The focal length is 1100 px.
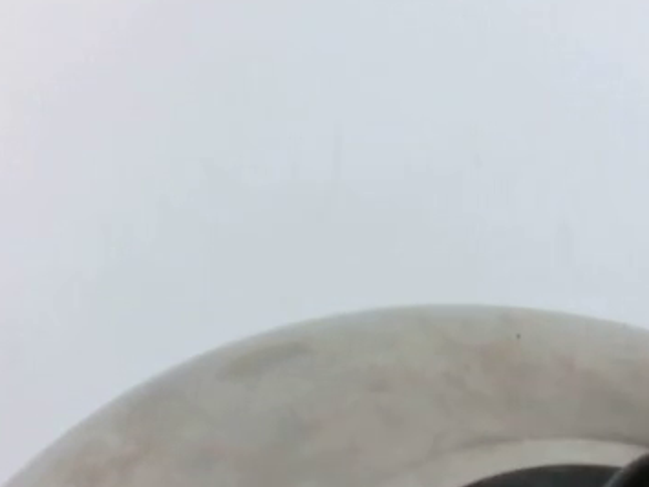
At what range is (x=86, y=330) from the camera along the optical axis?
0.397 m

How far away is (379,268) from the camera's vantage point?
0.452 m

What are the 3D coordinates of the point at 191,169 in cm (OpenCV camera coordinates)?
(-5.0, -2.7, 41.1)

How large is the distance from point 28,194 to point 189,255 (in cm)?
6.9

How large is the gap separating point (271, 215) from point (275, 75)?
0.053 metres

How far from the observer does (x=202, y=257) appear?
421 mm

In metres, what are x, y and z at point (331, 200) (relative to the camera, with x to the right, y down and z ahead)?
(0.003, -0.017, 0.437)

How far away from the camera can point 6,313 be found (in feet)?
1.232

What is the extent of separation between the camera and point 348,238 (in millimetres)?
444

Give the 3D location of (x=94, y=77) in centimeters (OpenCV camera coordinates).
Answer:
(-7.9, -5.6, 38.1)

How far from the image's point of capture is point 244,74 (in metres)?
0.410

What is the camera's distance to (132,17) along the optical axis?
38.5 centimetres

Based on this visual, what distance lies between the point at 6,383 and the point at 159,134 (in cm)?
10.4

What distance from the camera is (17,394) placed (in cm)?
38.4

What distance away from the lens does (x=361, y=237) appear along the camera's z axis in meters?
0.446
